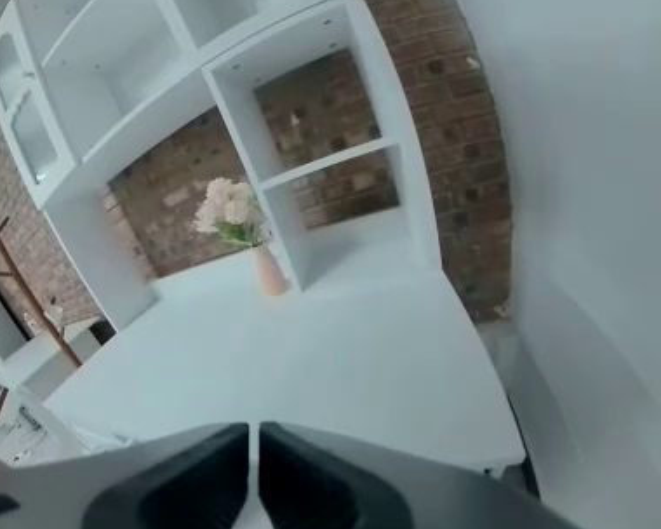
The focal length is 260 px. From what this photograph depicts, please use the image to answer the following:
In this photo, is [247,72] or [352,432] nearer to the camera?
[352,432]

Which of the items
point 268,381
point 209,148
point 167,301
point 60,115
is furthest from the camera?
point 167,301

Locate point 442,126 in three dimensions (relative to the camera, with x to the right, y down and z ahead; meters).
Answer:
(0.319, -0.375, 0.703)

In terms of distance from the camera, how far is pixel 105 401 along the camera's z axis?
1.266 ft

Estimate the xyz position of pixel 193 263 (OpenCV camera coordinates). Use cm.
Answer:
(-52.0, -1.2, 92.0)

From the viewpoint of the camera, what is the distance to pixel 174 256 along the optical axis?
35.90 inches

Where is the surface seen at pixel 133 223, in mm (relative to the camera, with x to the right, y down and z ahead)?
(-776, -189, 859)

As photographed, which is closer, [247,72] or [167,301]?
[247,72]

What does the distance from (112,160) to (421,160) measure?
30.75 inches

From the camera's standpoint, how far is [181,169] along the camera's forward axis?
2.527ft

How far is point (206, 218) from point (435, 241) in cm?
44.4

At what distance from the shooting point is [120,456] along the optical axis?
4.5cm

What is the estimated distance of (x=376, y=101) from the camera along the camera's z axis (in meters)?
0.526

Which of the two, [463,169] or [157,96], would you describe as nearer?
[157,96]

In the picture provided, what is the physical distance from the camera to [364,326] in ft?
1.436

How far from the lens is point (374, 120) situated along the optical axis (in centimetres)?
70.0

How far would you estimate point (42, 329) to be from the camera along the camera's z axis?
3.748ft

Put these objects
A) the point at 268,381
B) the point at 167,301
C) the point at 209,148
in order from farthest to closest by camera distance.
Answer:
the point at 167,301 > the point at 209,148 > the point at 268,381

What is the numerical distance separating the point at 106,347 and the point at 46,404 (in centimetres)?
27.1

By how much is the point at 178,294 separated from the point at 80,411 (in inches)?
21.38

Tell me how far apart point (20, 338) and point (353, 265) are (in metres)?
2.913

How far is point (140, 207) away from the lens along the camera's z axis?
83.1cm

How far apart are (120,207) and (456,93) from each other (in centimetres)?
120.6
